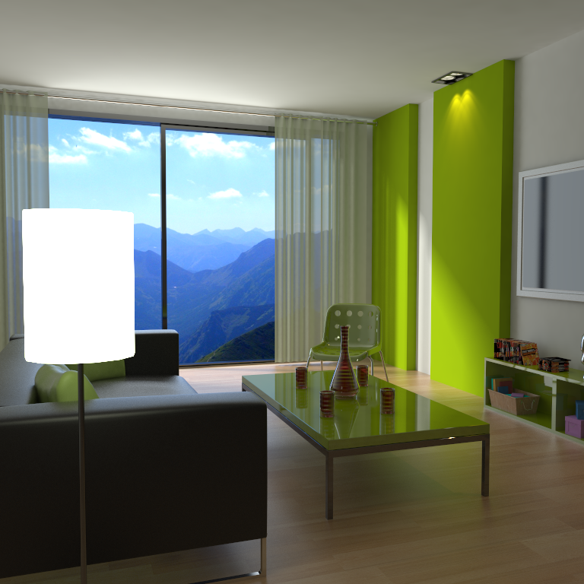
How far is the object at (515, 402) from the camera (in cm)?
492.8
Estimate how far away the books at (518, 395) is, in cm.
486.7
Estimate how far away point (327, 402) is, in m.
3.276
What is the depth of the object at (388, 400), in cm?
339.3
